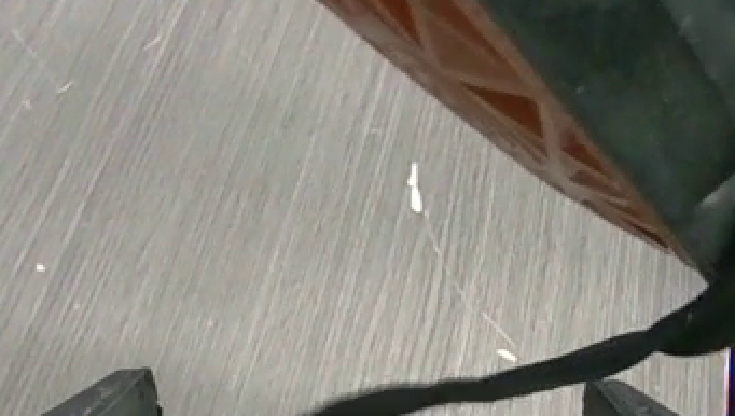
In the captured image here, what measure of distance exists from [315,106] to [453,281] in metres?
0.111

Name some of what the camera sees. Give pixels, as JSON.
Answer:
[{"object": "lace", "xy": [481, 384]}]

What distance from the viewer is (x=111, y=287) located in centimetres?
38.0

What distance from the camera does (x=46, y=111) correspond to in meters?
0.427

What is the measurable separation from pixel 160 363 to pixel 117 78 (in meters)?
0.148

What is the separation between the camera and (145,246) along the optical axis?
39.3cm

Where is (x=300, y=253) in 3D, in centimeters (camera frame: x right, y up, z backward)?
(-2.9, -2.0, -40.1)

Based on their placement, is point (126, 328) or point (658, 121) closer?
point (658, 121)

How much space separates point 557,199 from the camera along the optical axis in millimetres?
437

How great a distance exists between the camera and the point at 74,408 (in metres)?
0.128

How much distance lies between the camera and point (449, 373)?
378 mm

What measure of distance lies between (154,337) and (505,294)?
0.150 meters

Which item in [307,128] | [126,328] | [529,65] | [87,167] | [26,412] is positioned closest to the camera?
[529,65]

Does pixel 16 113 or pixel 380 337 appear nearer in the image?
pixel 380 337

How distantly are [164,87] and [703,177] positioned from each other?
38.4cm

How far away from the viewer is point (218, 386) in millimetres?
362

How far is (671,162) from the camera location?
0.083 metres

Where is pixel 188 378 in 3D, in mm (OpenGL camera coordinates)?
(-70, -67, -362)
